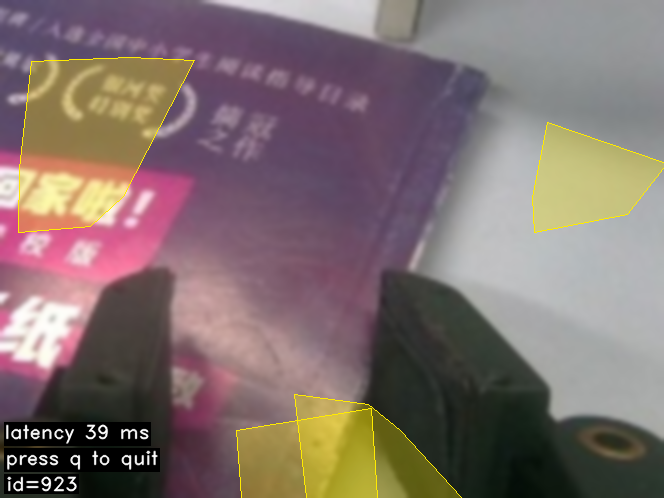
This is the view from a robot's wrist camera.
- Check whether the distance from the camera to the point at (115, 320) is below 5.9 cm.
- no
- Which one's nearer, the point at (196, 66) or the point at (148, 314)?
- the point at (148, 314)
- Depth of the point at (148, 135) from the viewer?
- 13.6 cm
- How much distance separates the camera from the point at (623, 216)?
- 13.5 cm
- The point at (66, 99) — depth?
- 14.1 cm
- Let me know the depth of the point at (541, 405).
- 7.5 cm
